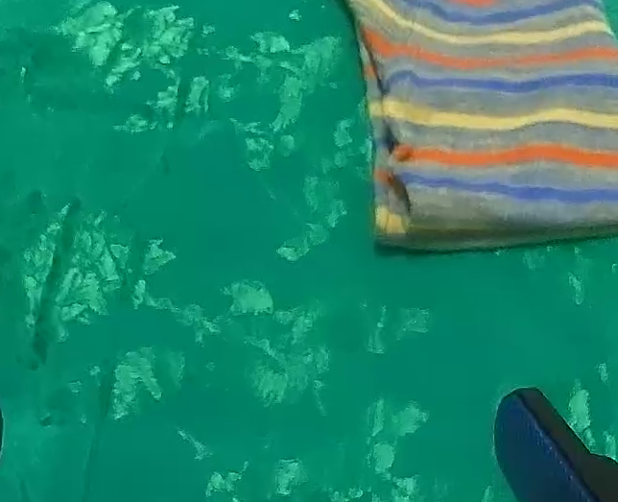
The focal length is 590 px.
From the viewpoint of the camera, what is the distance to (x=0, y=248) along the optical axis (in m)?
0.31

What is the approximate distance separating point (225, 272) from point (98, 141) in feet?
0.42

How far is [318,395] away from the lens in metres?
0.27

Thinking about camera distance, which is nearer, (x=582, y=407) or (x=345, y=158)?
(x=582, y=407)

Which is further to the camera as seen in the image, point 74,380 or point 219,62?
point 219,62

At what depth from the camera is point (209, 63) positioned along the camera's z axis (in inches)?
14.91

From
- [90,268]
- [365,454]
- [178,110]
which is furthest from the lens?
[178,110]

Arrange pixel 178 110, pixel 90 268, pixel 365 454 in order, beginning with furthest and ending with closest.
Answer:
pixel 178 110 > pixel 90 268 > pixel 365 454

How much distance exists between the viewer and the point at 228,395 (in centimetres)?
26.9

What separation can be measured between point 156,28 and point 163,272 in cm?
20.4

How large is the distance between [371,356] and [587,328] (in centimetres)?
11.3

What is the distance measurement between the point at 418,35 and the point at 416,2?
1.76 inches

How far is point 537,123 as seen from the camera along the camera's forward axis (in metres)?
0.33

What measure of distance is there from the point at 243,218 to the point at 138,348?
3.52 inches

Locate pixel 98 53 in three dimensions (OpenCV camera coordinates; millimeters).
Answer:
(-151, -143, 392)

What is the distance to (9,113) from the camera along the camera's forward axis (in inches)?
14.45

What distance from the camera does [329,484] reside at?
248 millimetres

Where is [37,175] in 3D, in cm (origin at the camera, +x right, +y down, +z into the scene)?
(-16.7, -4.6, 33.8)

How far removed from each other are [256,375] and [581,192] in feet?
0.65

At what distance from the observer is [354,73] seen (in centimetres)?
36.6

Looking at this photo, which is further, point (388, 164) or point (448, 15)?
point (448, 15)

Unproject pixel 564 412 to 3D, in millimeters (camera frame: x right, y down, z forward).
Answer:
(123, 77, 258)

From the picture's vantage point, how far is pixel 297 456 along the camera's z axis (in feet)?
0.83
